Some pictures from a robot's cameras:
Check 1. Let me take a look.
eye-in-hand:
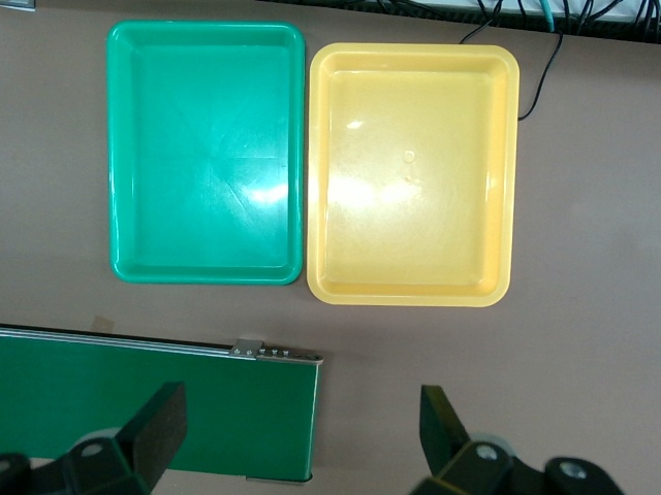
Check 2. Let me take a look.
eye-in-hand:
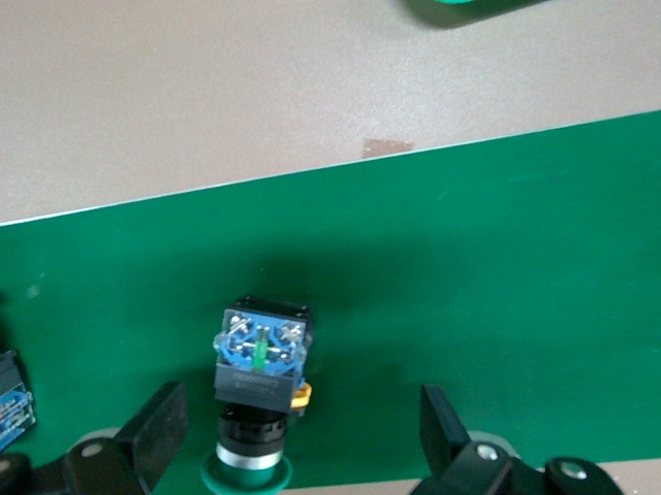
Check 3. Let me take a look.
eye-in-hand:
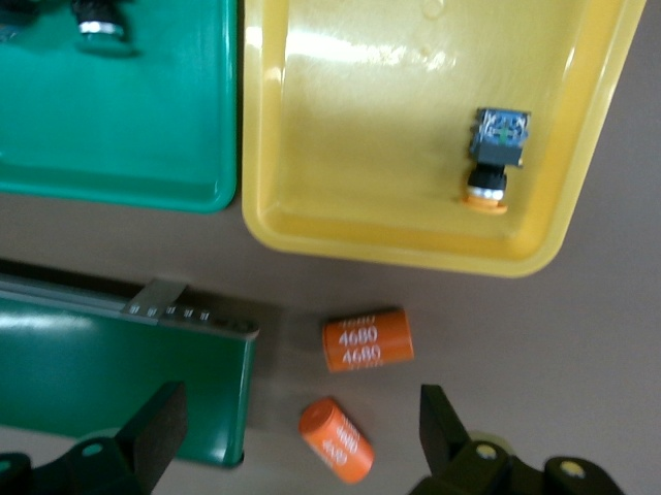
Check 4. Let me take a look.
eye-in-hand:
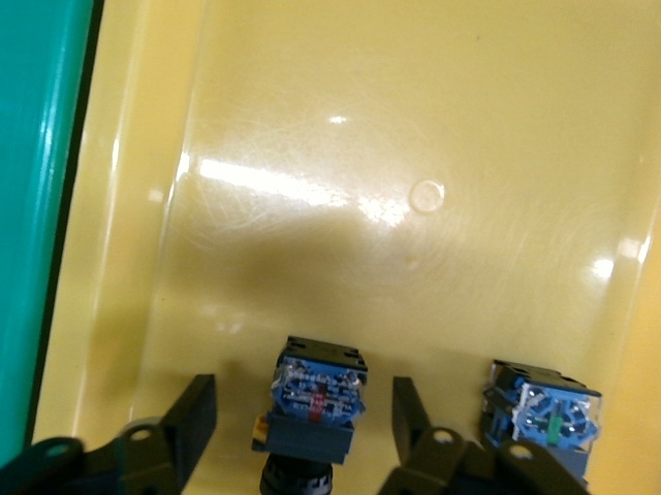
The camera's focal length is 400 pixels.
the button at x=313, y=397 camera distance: 6.0 in.
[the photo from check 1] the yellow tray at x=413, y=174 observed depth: 21.1 in.
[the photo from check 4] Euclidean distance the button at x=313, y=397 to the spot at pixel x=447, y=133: 4.9 in.
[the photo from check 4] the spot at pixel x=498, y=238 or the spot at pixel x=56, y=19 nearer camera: The spot at pixel x=56, y=19.
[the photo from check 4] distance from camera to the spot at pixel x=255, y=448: 6.2 in.
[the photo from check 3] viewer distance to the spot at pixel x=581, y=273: 14.3 in.
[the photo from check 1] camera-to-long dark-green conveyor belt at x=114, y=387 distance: 19.2 in.
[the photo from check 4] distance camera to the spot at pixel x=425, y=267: 7.0 in.
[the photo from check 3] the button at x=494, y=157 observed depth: 11.8 in.
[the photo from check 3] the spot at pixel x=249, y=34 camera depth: 11.1 in.
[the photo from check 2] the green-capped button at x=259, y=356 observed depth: 6.1 in.
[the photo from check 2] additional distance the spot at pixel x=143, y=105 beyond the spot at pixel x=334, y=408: 2.2 in.
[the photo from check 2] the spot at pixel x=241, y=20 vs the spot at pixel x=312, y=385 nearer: The spot at pixel x=312, y=385.
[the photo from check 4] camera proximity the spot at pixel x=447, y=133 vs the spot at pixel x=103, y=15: The spot at pixel x=103, y=15.
